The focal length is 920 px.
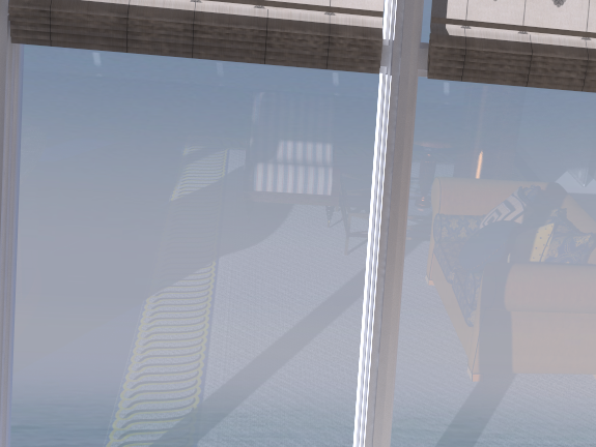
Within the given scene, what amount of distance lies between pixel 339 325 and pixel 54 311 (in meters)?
7.32

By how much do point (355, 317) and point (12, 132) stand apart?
2208cm

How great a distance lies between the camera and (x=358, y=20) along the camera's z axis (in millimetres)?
3543

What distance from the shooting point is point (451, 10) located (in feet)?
11.7

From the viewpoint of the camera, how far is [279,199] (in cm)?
2560

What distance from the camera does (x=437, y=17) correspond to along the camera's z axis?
3.56m

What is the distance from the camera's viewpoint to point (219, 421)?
24.5m

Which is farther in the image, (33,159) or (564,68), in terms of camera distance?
(33,159)

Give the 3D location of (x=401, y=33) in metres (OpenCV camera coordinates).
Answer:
(0.40, -0.74, 3.54)

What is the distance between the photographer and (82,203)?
2460 centimetres

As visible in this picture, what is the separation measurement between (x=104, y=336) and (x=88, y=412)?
1.92 meters

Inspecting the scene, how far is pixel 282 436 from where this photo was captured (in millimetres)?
24824

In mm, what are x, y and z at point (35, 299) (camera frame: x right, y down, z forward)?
(-6456, 1890, 23850)

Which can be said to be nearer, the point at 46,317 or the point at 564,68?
the point at 564,68

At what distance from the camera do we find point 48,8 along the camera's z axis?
3.43 m

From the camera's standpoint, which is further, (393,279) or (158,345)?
(158,345)

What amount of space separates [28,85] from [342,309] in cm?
1018

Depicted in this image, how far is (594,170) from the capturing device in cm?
2623

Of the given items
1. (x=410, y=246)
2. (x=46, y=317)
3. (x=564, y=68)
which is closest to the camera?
(x=564, y=68)

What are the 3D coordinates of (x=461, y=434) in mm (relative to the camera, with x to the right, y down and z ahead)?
(4534, 5857, 25216)

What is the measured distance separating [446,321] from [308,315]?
3.85m

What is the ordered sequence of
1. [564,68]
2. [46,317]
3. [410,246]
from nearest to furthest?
[564,68] → [46,317] → [410,246]

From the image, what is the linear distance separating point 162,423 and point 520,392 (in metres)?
9.77
